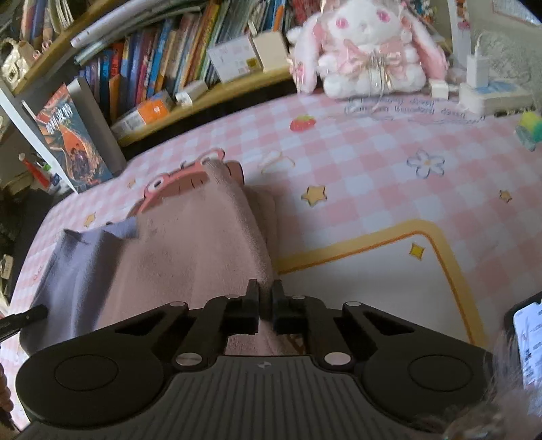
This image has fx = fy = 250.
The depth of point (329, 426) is four centimetres.
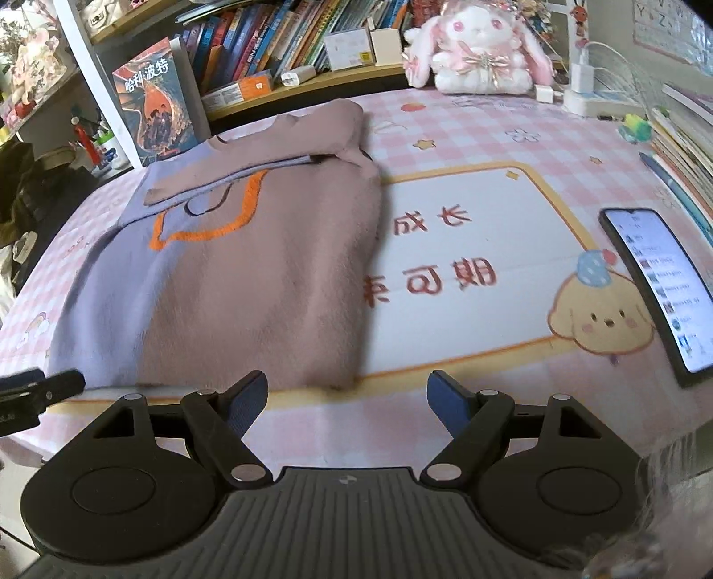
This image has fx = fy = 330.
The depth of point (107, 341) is twenty-three centimetres.
